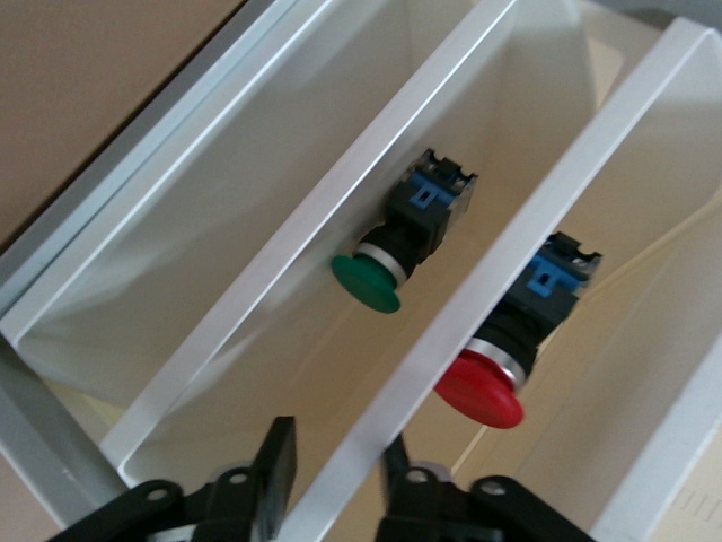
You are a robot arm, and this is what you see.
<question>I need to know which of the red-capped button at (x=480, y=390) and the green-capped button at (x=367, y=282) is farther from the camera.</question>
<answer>green-capped button</answer>
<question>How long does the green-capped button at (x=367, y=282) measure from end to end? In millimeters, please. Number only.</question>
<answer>36</answer>
